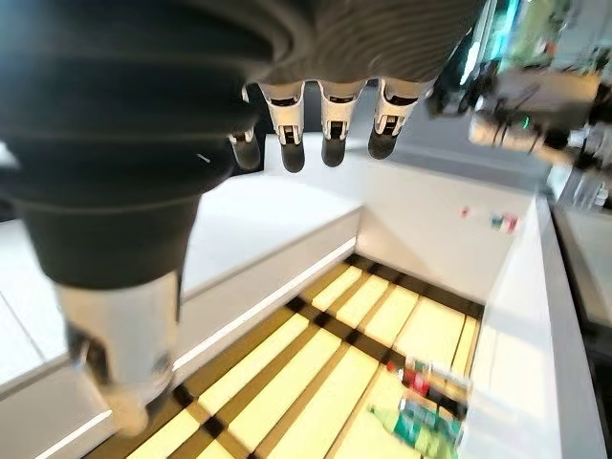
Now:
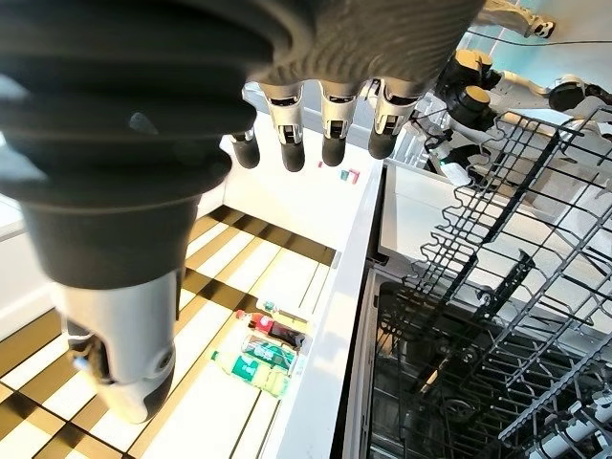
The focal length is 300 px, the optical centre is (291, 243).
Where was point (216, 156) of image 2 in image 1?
on the gripper
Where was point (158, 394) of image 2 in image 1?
on the gripper
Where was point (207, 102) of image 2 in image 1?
on the gripper
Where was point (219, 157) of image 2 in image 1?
on the gripper
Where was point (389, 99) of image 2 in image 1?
on the gripper
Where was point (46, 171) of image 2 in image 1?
on the gripper
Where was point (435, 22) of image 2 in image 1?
on the gripper
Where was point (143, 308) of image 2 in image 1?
on the gripper
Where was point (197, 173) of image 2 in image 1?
on the gripper
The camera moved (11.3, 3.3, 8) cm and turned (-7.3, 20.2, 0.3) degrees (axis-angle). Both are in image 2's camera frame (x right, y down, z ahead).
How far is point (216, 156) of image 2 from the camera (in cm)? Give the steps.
In image 1: it moves with the camera, so can't triangulate
Depth by eye ≈ 6.7 cm
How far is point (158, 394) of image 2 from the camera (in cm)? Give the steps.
In image 1: it moves with the camera, so can't triangulate
Depth by eye ≈ 8.4 cm
